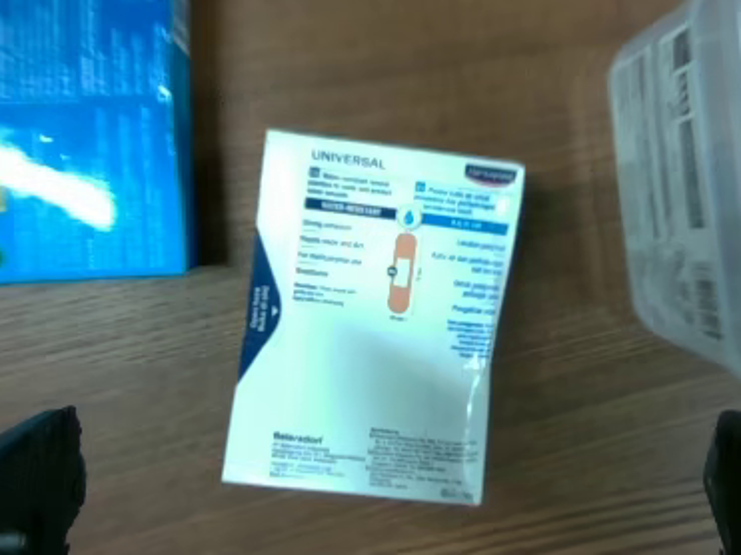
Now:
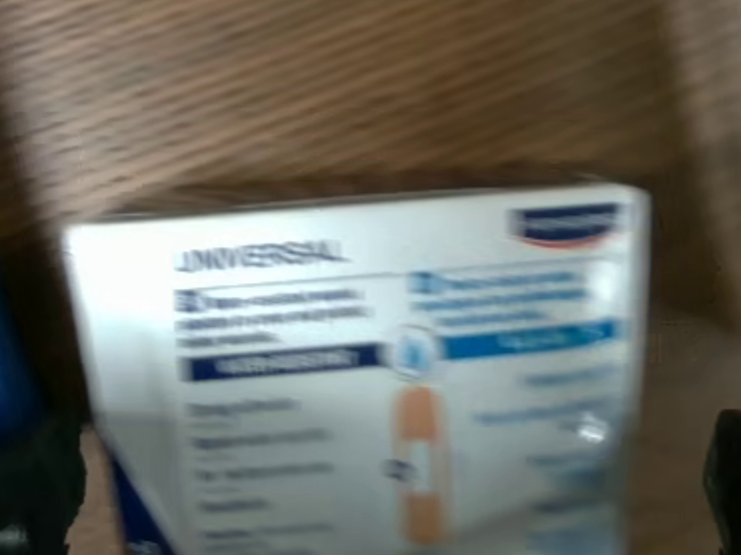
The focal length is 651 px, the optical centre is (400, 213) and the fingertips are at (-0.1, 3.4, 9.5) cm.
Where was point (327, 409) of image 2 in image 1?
[365, 234]
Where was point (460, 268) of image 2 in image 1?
[438, 184]
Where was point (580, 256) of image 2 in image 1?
[494, 190]
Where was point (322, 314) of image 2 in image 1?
[374, 191]
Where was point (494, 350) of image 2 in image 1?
[447, 224]
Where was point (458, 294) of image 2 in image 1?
[436, 195]
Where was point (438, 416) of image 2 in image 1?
[415, 249]
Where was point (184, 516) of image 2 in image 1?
[288, 272]
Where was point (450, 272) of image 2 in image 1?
[433, 185]
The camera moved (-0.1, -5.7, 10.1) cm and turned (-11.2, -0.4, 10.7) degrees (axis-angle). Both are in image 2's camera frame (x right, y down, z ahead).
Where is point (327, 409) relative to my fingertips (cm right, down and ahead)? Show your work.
Same point in image 1: (365, 234)
Lens distortion: small
Corrected for the turn = (365, 234) rotated by (11.2, 0.4, -10.7) degrees = (362, 112)
Parallax in y = 112 − 409 = -297 px
Pixels from centre = 112 − 213 = -101 px
Depth = (focal length × move down − pixels from centre × move ahead) / parallax = (651 × (-5.7) − (-101) × 10.1) / (-297) = (-3710.7 − (-1020.1)) / (-297) = -2690.6 / (-297) = 9.1 cm
Right of the camera = (x − centre x) × depth / focal length = (327 − 400) × 9.1 / 651 = -1.0 cm
Down from the camera = (y − centre y) × depth / focal length = (409 − 213) × 9.1 / 651 = 2.7 cm
Offset = (right, down, depth) − fingertips = (-1.0, 2.7, 9.1) − (-0.1, 3.4, 9.5) = (-0.9, -0.7, -0.4) cm
Between the fingers? yes
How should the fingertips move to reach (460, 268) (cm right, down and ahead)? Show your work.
Same point in image 1: (438, 184)
Lens distortion: small
Corrected for the turn = (438, 184) rotated by (11.2, 0.4, -10.7) degrees = (425, 47)
Parallax in y = 47 − 268 = -221 px
Pixels from centre = 47 − 213 = -166 px
Depth = (focal length × move down − pixels from centre × move ahead) / parallax = (651 × (-5.7) − (-166) × 10.1) / (-221) = (-3710.7 − (-1676.6)) / (-221) = -2034.1 / (-221) = 9.2 cm
Right of the camera = (x − centre x) × depth / focal length = (460 − 400) × 9.2 / 651 = 0.8 cm
Down from the camera = (y − centre y) × depth / focal length = (268 − 213) × 9.2 / 651 = 0.8 cm
Offset = (right, down, depth) − fingertips = (0.8, 0.8, 9.2) − (-0.1, 3.4, 9.5) = (0.9, -2.6, -0.3) cm
Between the fingers? no
